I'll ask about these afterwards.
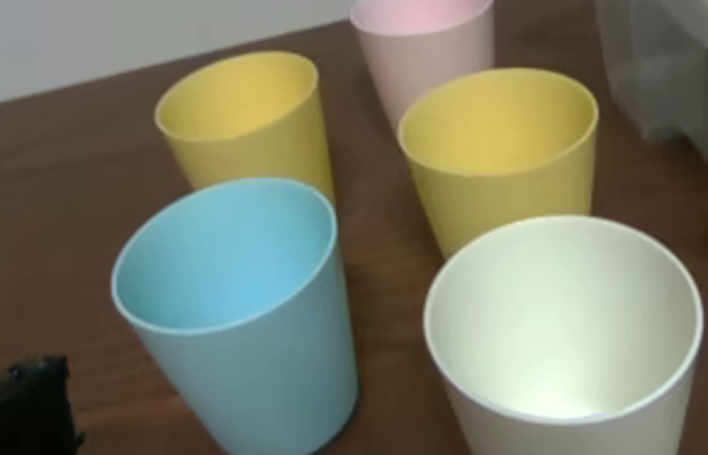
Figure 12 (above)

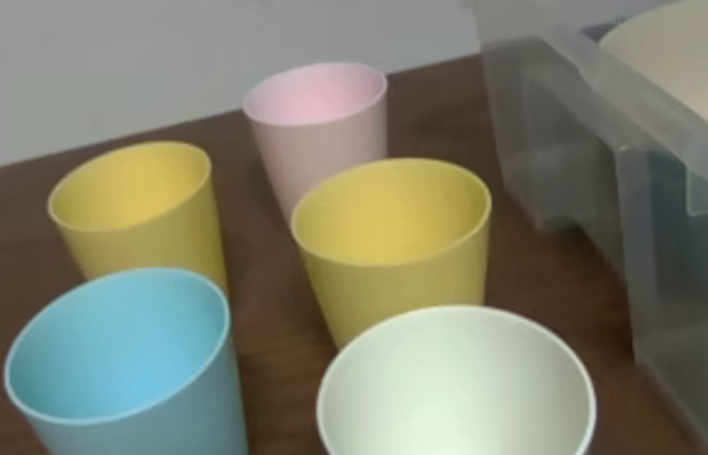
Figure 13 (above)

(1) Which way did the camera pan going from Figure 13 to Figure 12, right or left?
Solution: left
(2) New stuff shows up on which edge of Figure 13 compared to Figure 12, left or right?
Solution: right
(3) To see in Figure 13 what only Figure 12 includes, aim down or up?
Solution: down
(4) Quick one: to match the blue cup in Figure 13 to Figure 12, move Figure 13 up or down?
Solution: up
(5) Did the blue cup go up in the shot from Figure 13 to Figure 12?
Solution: yes
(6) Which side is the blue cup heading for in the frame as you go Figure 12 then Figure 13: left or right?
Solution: left
